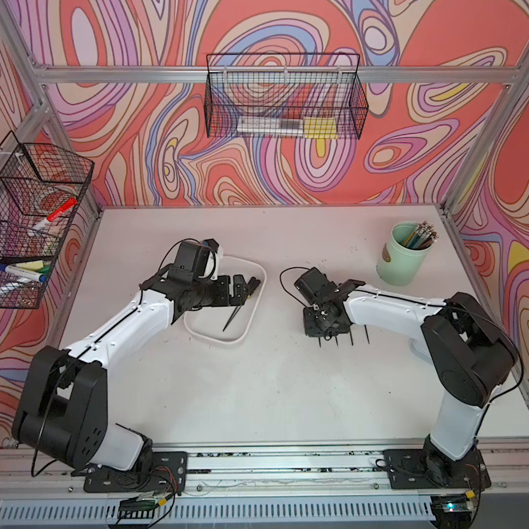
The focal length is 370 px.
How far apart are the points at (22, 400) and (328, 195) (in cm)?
101.3
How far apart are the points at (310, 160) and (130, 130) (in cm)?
53.8
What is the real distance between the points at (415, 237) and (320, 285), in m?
0.335
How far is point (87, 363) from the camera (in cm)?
45.5
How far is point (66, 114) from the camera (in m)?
1.004
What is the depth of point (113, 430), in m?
0.555
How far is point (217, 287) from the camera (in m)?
0.783
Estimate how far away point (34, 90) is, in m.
0.916
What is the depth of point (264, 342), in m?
0.935
